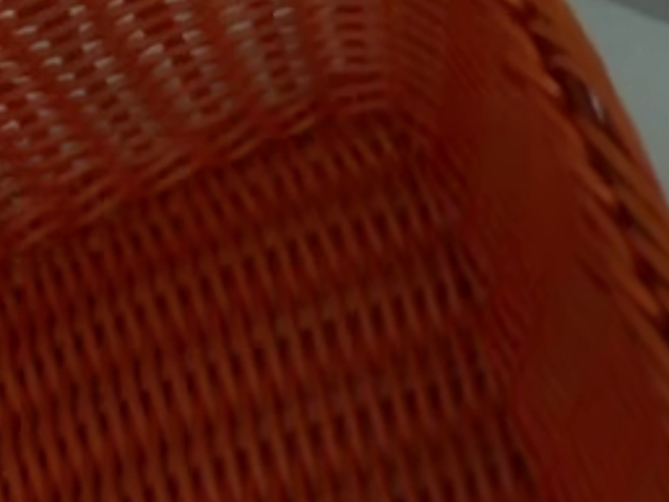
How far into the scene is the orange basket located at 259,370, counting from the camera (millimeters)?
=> about 411 mm
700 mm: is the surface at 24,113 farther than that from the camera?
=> no
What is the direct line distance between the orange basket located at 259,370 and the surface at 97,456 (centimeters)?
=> about 4.5 cm
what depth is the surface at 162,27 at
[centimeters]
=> about 39.9 cm
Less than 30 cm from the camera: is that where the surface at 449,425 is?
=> no
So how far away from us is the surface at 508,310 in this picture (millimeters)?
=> about 381 mm
